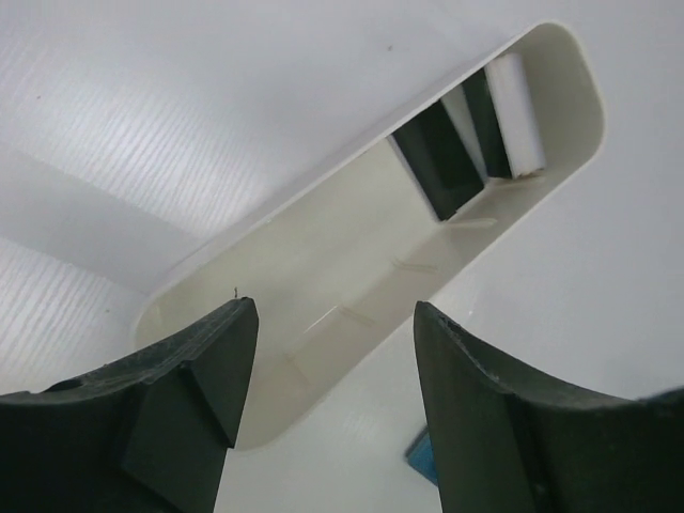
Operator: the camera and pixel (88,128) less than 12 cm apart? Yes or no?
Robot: No
